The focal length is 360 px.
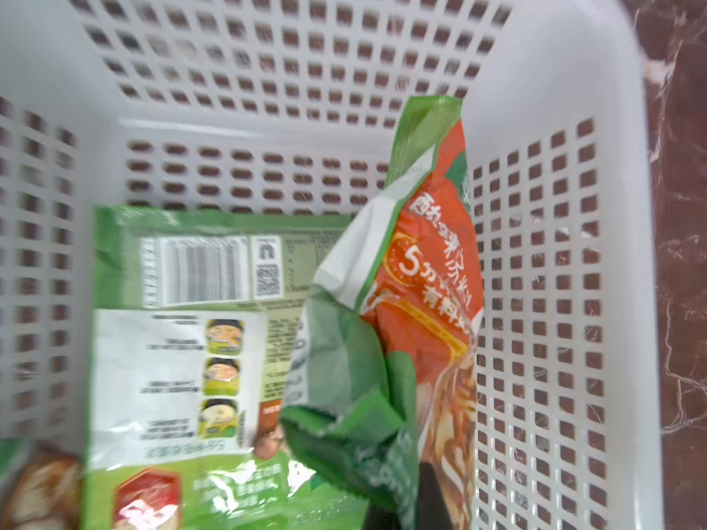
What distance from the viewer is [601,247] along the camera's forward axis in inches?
5.53

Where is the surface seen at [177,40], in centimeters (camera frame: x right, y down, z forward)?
(-7.0, -8.5, 16.3)

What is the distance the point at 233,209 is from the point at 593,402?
0.198 metres

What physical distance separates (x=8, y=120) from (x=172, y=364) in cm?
10.7

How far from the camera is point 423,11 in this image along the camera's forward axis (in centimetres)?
14.8

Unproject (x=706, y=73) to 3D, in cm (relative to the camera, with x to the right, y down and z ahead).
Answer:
(30.5, -15.5, 27.1)

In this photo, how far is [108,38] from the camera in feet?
0.534

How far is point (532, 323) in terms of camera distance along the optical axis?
17.3cm

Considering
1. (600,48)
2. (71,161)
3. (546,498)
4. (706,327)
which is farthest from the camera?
(706,327)

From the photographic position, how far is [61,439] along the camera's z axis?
0.179m

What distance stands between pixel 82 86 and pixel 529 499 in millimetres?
275

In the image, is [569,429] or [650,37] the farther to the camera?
[650,37]

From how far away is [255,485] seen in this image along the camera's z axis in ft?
0.585

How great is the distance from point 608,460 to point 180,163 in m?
0.241

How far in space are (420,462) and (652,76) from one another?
34.4cm

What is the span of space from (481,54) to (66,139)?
0.190 metres

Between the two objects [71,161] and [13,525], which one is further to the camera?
[71,161]

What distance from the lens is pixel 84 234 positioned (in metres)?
0.192

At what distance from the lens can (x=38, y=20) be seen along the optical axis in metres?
0.152

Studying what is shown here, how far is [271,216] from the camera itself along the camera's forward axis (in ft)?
0.661

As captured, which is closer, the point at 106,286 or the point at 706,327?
the point at 106,286

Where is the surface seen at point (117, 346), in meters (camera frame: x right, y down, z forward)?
(-0.102, 0.034, 0.177)

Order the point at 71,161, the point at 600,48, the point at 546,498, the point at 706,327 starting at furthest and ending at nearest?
1. the point at 706,327
2. the point at 71,161
3. the point at 546,498
4. the point at 600,48
